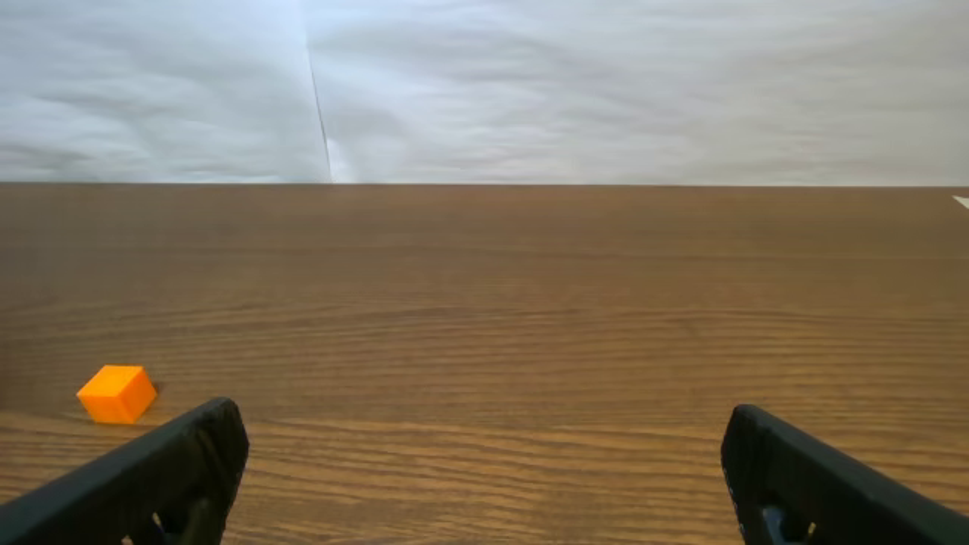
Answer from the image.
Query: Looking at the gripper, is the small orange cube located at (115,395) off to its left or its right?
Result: Left, I think.
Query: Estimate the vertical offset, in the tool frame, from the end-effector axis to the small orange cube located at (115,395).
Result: Move the gripper 13.6 cm down.
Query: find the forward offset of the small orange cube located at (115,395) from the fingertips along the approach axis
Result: The small orange cube located at (115,395): 15.7 cm.
